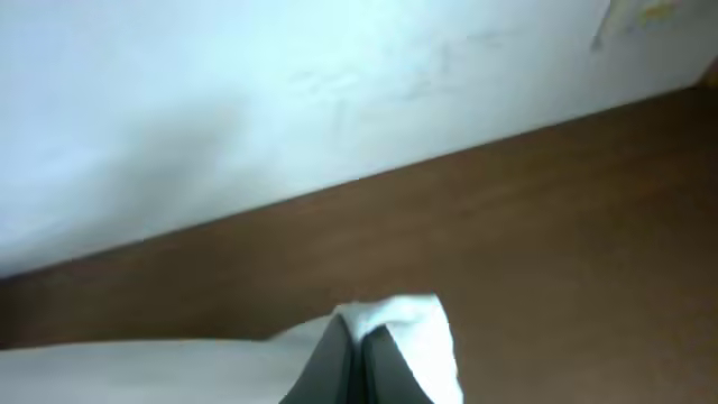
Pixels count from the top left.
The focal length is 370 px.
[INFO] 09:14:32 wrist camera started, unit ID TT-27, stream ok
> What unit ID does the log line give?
TT-27
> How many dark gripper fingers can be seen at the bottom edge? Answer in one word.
Two
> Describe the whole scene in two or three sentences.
A blurry, tilted view shows a plain brown surface with a pale, bluish-white area behind it. At the bottom, the dark tips of a gripper meet at a piece of white, cloth-like material. A small, indistinct object with a touch of yellow is at the top right.
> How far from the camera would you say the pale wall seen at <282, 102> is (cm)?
~42.3 centimetres.
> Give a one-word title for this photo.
Gripping
